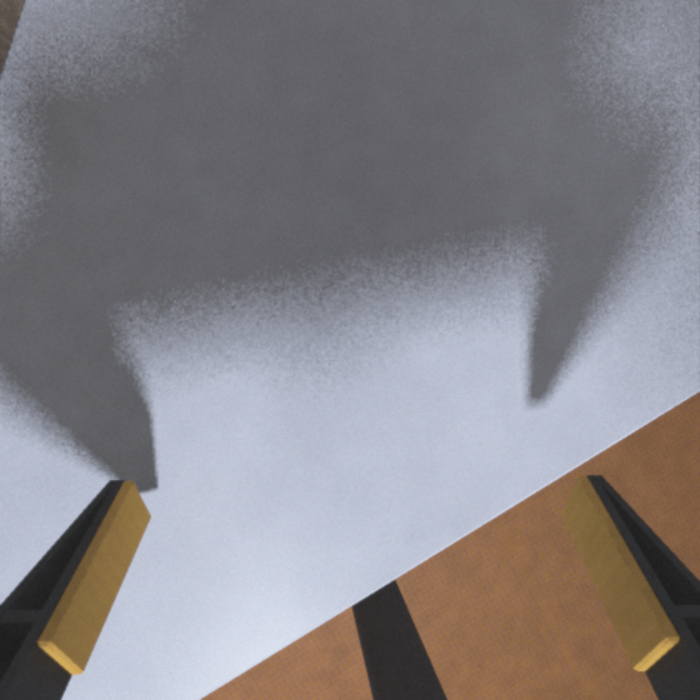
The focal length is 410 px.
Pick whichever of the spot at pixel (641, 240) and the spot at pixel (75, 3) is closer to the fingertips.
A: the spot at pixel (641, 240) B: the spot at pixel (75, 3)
A
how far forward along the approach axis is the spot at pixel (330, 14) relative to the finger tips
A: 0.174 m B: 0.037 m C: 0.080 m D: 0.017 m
C
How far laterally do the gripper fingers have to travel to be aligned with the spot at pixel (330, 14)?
left: 0.006 m
